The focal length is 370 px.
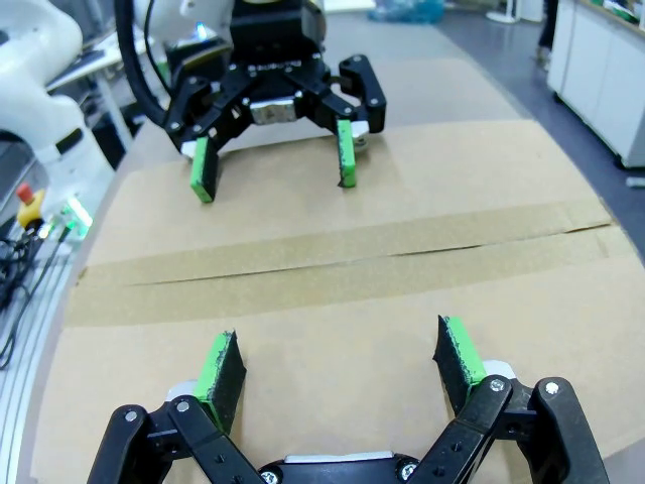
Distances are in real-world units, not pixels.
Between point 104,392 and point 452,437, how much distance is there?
0.535ft

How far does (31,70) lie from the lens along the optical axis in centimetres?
39.7

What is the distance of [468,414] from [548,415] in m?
0.022

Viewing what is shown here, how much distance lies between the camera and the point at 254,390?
144mm

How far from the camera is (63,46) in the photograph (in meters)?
0.465

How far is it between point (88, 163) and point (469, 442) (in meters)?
0.692

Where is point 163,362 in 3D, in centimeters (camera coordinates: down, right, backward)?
(5.3, -7.4, -16.2)

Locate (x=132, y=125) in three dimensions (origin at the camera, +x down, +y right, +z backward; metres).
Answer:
(-0.671, -0.968, -1.690)

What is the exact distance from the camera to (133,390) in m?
0.153

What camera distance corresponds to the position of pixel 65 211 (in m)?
0.578

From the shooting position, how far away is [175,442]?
0.090m

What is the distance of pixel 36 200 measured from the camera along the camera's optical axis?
0.650m

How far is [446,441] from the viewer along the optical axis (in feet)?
0.243

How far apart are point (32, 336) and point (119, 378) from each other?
0.521 meters

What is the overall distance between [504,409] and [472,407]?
0.010 m

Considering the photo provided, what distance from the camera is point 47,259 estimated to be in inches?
22.80

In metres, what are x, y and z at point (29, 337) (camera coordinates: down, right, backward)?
(0.146, -0.500, -0.490)
